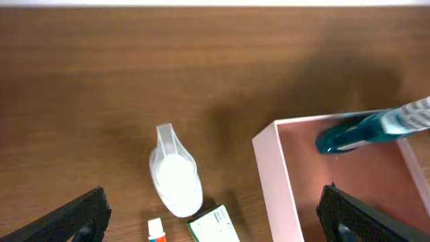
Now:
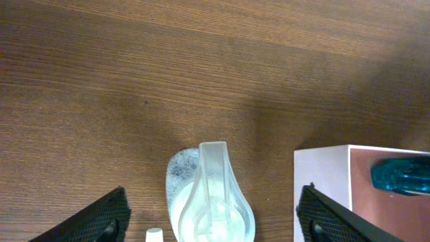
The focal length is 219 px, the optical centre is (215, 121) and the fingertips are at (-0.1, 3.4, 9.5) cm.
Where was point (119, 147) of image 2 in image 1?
[116, 164]
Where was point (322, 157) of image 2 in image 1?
[266, 136]
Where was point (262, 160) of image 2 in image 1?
[228, 152]
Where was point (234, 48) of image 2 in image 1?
[189, 73]
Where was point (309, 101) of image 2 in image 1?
[256, 100]
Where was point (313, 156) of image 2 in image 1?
[262, 138]
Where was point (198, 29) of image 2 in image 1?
[160, 65]
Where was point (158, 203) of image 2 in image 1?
[153, 199]
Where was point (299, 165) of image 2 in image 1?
[256, 149]
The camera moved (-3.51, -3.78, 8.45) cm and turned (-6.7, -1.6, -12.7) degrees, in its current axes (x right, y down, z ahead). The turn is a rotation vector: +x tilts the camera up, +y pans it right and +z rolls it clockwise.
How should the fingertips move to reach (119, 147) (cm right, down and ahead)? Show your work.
Match in image 1: (116, 164)
Lens distortion: small
With the camera's turn undone = (116, 164) rotated by (6.7, 1.6, 12.7) degrees = (120, 116)
Shift in y = 116 - 147 = -31 px
Pixels from centre = 116 - 121 = -5 px
Depth = (focal length * move down - pixels from centre * move ahead) / shift = (219 * (-3.78) - (-5) * 8.45) / (-31) = (-827.82 - (-42.25)) / (-31) = -785.57 / (-31) = 25.3 cm
Right of the camera ~ -11.3 cm
Down from the camera ~ 3.0 cm
From the fingertips = (right, down, depth) - fingertips = (-11.3, 3.0, 25.3) - (-0.1, 3.4, 9.5) = (-11.2, -0.4, 15.8) cm
If I closed now, would that point be between the fingertips? no
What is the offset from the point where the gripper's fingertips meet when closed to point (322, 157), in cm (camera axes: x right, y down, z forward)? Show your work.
Match in image 1: (266, 136)
Lens distortion: small
With the camera's turn undone = (266, 136) rotated by (6.7, 1.6, 12.7) degrees = (270, 122)
Shift in x = 270 - 322 = -52 px
Pixels from centre = 270 - 215 = 55 px
Depth = (focal length * move right - pixels from centre * move ahead) / shift = (219 * (-3.51) - 55 * 8.45) / (-52) = (-768.69 - 464.75) / (-52) = -1233.44 / (-52) = 23.7 cm
Right of the camera = (x - centre x) * depth / focal length = (322 - 215) * 23.7 / 219 = 11.6 cm
Down from the camera = (y - centre y) * depth / focal length = (157 - 121) * 23.7 / 219 = 3.9 cm
From the fingertips = (right, down, depth) - fingertips = (11.6, 3.9, 23.7) - (-0.1, 3.4, 9.5) = (11.7, 0.5, 14.2) cm
If I closed now, would that point be between the fingertips? no
